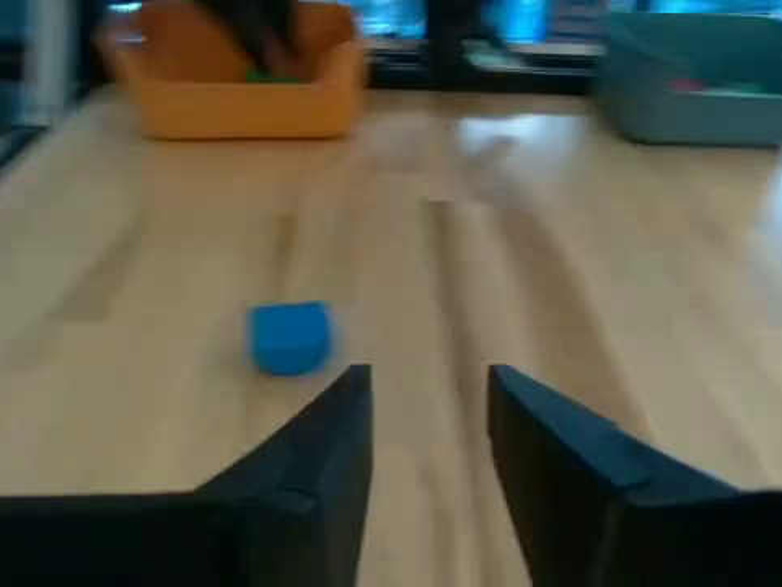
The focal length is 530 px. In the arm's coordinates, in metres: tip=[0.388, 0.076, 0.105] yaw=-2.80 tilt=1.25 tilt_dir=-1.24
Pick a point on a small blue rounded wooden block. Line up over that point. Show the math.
Small blue rounded wooden block: pixel (290, 333)
Going straight down, the gripper lands: below the image
Offset right in the image: about -0.052 m
Offset up in the image: about 0.110 m
Image right, in the arm's axes = (cos(yaw), sin(yaw)) = (cos(-2.80), sin(-2.80)) = (-0.942, -0.335)
Image up, in the arm's axes = (-sin(yaw), cos(yaw)) = (0.335, -0.942)
Move = offset right * image right + offset up * image up = -0.052 * (-0.942, -0.335) + 0.110 * (0.335, -0.942) = (0.086, -0.086) m
Goal = tip + move = (0.388, 0.076) + (0.086, -0.086) = (0.474, -0.010) m
Length of the move = sqrt(0.086^2 + (-0.086)^2) = 0.122 m
Lined up before the move (within 0.02 m)? 0.122 >= 0.02, so no
